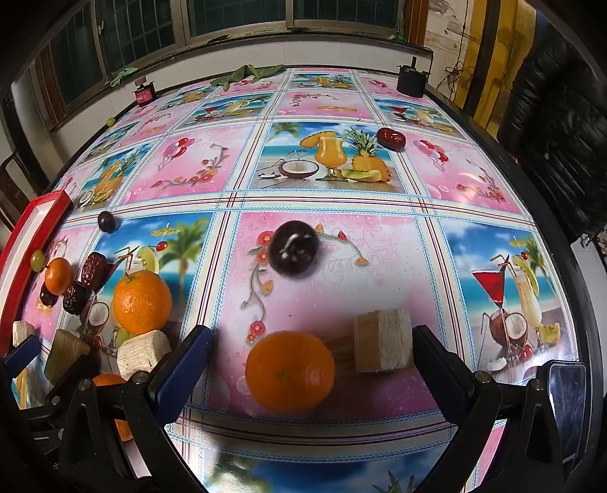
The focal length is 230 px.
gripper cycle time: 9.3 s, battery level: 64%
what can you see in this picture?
there are oranges, dark round fruits, wrinkled red dates, pale chunky blocks and a gripper over a table with a tropical-print cloth.
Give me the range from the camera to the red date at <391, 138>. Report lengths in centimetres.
I'd say 19.9cm.
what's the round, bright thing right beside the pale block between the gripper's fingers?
an orange
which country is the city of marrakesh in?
marrakesh is in morocco.
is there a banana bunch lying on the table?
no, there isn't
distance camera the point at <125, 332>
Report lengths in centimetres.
10.8cm.
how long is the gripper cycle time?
the gripper cycle time is 9.3 s.
